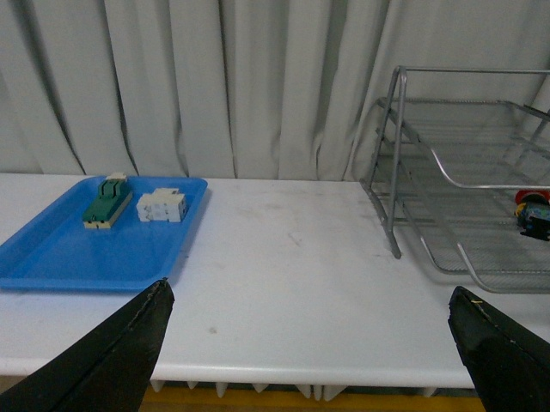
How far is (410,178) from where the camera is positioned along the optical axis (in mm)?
527

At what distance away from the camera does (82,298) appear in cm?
45.7

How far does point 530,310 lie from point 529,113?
36.4 cm

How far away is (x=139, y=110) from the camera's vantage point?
670 mm

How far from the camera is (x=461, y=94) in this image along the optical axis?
637 millimetres

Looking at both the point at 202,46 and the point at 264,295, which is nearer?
the point at 264,295

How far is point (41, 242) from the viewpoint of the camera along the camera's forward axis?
55.6 cm

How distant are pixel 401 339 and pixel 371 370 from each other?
6.2cm

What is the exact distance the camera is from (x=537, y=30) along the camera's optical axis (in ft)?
1.933

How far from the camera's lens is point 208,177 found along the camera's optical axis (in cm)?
76.5

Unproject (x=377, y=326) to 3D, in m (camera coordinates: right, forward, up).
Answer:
(0.128, 0.423, -0.143)

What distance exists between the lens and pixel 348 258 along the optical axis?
537mm

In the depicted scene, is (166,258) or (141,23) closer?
(166,258)

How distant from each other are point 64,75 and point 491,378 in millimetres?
766

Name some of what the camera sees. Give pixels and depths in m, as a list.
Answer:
- red-capped button (533, 213): 0.423 m

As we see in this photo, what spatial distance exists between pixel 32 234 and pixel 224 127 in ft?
1.257

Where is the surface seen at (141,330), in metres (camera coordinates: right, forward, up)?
(-0.032, 0.081, -0.029)

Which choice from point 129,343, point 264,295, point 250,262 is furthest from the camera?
point 250,262
